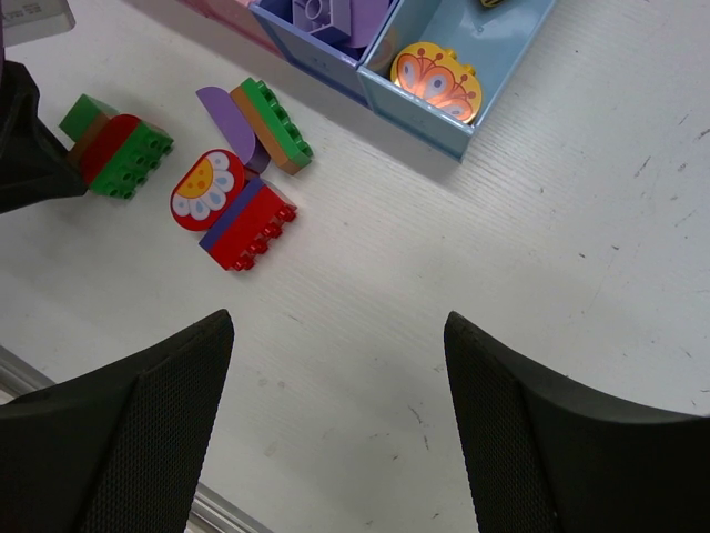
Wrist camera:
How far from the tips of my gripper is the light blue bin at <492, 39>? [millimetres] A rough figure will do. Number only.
251
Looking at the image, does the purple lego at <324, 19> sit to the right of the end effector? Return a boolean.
false
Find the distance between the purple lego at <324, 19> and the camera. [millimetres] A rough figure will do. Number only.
267
